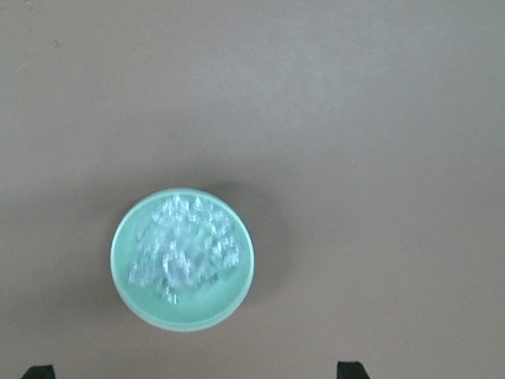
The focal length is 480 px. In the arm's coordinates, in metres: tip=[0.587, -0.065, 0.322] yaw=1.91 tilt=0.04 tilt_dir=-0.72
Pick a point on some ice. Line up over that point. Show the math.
Ice: at (187, 248)
Spot straight below the gripper: (224, 218)
Offset right in the image ≈ -0.038 m
Offset up in the image ≈ -0.031 m
Image right, in the arm's axes = (cos(yaw), sin(yaw)) = (cos(1.91), sin(1.91)) = (-0.333, 0.943)
Image up, in the arm's axes = (-sin(yaw), cos(yaw)) = (-0.943, -0.333)
Move = offset right * image right + offset up * image up = -0.038 * (-0.333, 0.943) + (-0.031) * (-0.943, -0.333) = (0.042, -0.026) m
Target = tip + move = (0.587, -0.065) + (0.042, -0.026) = (0.629, -0.091) m
Length of the move = sqrt(0.042^2 + (-0.026)^2) = 0.049 m
Lined up already (within 0.02 m)? 0.049 >= 0.02, so no
